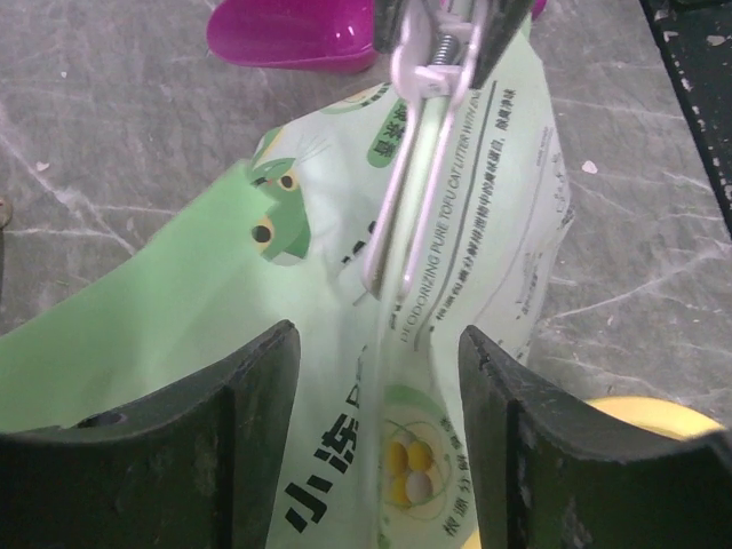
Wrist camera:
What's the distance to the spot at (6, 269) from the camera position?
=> 35.4 centimetres
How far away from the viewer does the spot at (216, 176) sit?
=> 35.3 centimetres
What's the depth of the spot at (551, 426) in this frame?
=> 7.4 centimetres
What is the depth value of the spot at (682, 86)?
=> 32.7 centimetres
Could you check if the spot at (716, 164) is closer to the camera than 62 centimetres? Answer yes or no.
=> Yes
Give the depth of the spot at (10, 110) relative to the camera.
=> 38.9 centimetres
